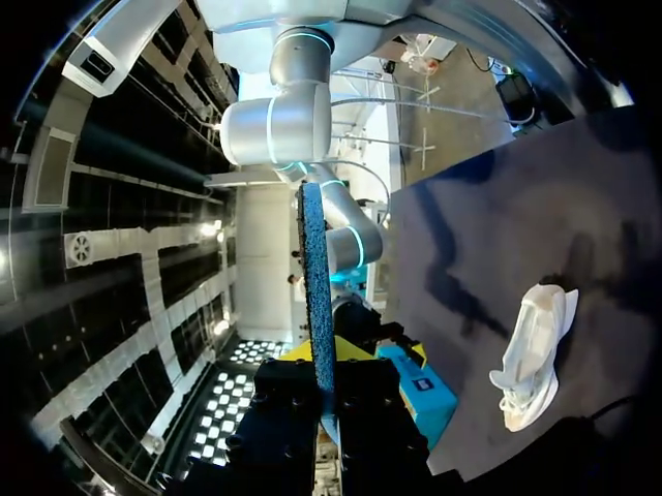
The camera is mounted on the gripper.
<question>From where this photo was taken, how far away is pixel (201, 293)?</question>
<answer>Approx. 5.62 metres.</answer>
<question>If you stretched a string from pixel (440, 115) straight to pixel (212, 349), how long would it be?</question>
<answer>Approx. 7.92 metres.</answer>
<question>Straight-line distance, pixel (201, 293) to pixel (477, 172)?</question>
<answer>Approx. 6.81 metres.</answer>
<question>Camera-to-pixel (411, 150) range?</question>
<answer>Approx. 2.20 metres.</answer>
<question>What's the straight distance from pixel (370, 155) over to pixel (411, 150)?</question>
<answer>Approx. 1.09 metres.</answer>
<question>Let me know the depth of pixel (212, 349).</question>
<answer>Approx. 5.95 metres.</answer>
